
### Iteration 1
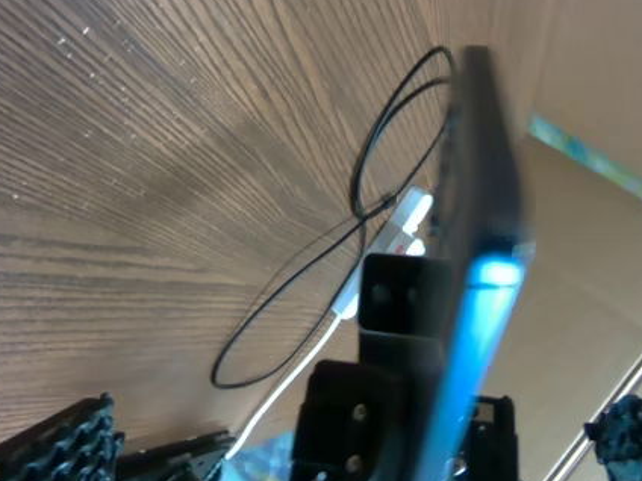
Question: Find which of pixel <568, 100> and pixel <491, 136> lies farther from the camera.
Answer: pixel <568, 100>


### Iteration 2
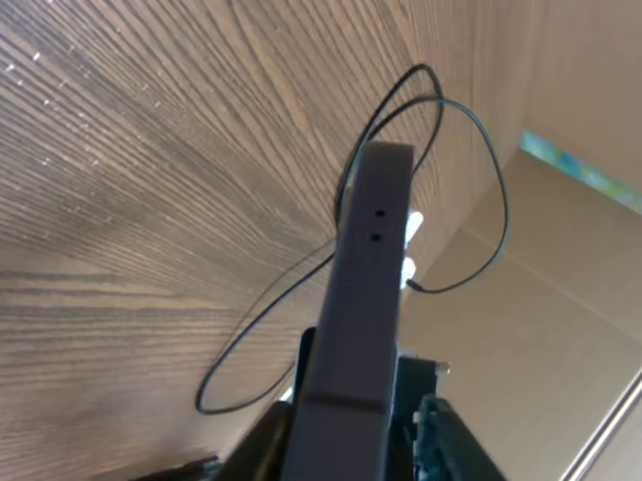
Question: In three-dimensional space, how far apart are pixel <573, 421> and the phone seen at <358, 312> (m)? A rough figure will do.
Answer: around 0.99 metres

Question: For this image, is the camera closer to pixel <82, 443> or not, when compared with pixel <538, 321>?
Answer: yes

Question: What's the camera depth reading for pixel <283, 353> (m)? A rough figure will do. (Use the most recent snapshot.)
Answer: around 0.63 metres

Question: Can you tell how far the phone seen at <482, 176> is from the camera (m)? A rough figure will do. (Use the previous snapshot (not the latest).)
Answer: around 0.08 metres

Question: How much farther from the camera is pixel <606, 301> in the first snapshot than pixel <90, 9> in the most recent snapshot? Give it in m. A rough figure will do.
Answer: 0.73 metres

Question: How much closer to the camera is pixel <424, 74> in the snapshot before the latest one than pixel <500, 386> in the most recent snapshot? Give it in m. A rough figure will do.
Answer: 0.47 metres

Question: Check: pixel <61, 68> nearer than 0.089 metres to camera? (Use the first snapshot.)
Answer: no

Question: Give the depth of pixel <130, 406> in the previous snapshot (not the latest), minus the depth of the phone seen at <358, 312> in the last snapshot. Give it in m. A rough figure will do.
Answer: 0.35 metres

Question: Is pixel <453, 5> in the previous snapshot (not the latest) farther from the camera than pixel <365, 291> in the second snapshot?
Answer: yes

